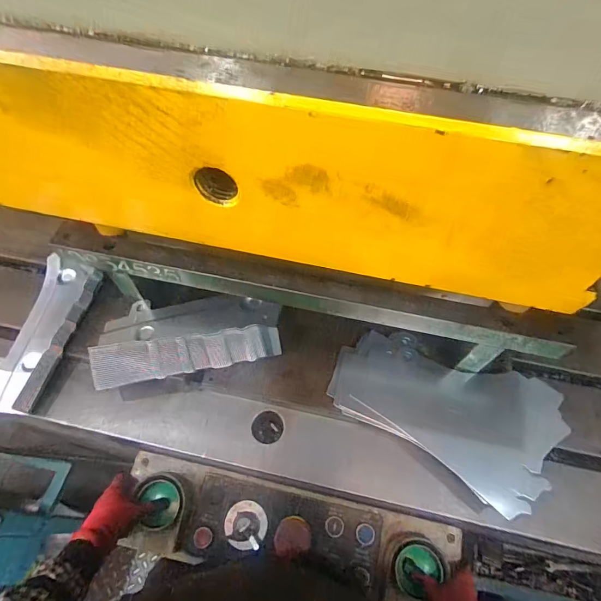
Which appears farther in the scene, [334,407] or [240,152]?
[334,407]

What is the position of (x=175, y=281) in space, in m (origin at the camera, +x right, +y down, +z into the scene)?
(-0.189, -0.029, 0.573)

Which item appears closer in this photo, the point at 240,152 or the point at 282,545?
the point at 240,152

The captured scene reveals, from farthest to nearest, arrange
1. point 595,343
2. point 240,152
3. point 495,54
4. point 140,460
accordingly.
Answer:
point 595,343 → point 140,460 → point 240,152 → point 495,54

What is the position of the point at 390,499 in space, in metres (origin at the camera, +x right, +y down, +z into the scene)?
(0.140, 0.307, 0.585)

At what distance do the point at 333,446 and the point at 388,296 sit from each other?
26.5 centimetres

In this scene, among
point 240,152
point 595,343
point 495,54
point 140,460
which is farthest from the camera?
point 595,343

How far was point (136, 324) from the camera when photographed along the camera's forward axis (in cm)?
64.7

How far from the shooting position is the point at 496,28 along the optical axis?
0.420ft

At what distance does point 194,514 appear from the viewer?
617 millimetres

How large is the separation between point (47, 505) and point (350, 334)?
0.90 meters

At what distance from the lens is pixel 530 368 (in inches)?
28.79

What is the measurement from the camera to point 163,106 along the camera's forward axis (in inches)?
6.07

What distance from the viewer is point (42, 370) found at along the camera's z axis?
62.8 centimetres

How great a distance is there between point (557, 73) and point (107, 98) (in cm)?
17.3

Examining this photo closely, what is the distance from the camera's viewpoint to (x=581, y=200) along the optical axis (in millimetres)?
147

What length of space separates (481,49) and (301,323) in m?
0.57

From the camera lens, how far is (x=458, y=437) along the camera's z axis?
0.59 metres

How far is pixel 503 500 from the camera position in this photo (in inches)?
21.18

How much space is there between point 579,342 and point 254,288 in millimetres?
632

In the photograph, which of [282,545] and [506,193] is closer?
[506,193]

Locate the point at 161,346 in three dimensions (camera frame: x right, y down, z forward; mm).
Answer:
(-209, 68, 568)

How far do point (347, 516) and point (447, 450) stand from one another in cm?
19.7
